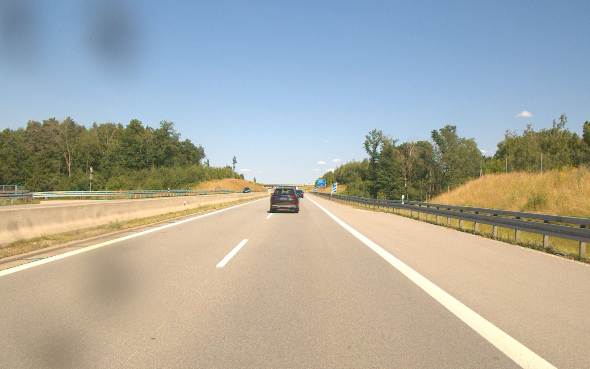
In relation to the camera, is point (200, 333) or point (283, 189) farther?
point (283, 189)

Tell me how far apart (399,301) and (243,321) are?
2420mm

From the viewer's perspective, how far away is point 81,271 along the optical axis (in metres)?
9.98

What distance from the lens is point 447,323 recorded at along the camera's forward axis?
247 inches

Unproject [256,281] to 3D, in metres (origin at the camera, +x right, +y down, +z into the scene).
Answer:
(-0.64, 1.56, 9.18)

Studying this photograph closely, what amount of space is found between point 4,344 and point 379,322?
13.0 ft

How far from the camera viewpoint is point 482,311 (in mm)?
6910

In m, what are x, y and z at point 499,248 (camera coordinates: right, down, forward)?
(5.55, 1.66, 14.62)

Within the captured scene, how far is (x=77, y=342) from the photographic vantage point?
5.46m

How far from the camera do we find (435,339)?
5629 mm

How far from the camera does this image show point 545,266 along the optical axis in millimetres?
11006

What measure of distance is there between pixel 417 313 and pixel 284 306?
173cm

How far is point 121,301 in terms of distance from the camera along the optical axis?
737 cm

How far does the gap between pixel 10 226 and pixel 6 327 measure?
27.4 ft

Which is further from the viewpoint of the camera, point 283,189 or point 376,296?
point 283,189

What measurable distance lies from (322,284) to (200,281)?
2027mm

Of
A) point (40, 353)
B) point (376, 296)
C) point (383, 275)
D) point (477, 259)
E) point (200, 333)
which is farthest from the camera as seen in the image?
point (477, 259)

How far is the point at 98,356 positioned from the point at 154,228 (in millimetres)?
15813

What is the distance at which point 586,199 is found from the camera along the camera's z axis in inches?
766

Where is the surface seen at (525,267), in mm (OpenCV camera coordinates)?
(4695, 1618, 10942)

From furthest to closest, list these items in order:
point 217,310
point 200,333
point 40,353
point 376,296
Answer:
point 376,296 → point 217,310 → point 200,333 → point 40,353

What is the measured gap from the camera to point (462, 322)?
637 centimetres

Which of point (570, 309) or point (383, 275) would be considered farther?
point (383, 275)
